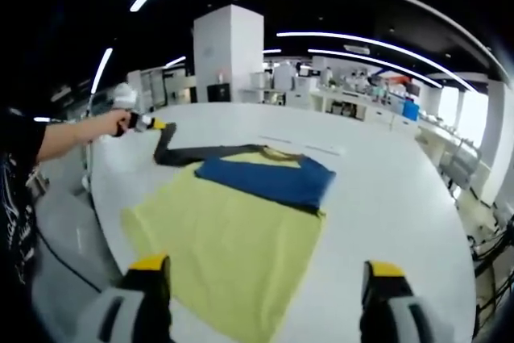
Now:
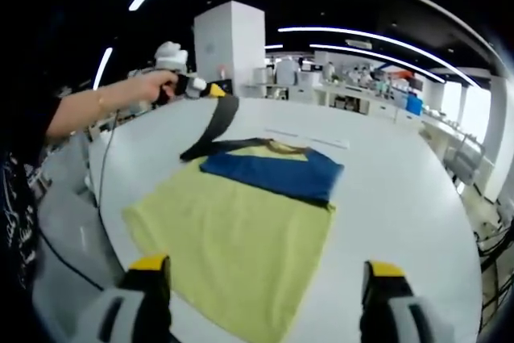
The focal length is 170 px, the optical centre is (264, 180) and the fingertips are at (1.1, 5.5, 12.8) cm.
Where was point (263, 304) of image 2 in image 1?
[252, 306]
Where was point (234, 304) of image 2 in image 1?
[225, 306]
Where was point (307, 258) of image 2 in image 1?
[296, 263]
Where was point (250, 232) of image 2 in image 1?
[242, 237]
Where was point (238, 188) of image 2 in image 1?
[231, 194]
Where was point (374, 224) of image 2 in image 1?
[364, 230]
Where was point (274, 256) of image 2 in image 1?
[264, 260]
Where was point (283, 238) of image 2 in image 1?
[273, 243]
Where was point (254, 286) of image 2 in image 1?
[244, 289]
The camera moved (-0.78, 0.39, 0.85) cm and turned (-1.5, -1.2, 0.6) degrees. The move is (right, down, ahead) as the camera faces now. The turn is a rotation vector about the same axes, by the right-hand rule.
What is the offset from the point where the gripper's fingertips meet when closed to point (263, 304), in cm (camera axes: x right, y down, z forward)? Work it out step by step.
Match in image 1: (252, 306)
Lens distortion: too large to triangulate
Estimated depth ≈ 15.4 cm
Right of the camera ≈ -0.1 cm
Down from the camera ≈ 14.0 cm
Offset = (right, down, depth) − fingertips = (-0.1, 14.0, 15.4) − (1.1, 5.5, 12.8) = (-1.2, 8.5, 2.6) cm
Is that point where the fingertips would close? no
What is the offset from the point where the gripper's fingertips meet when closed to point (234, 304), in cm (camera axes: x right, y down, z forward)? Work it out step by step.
Match in image 1: (225, 306)
Lens distortion: too large to triangulate
Estimated depth ≈ 15.5 cm
Right of the camera ≈ -3.4 cm
Down from the camera ≈ 14.3 cm
Offset = (right, down, depth) − fingertips = (-3.4, 14.3, 15.5) − (1.1, 5.5, 12.8) = (-4.5, 8.8, 2.7) cm
Is that point where the fingertips would close? no
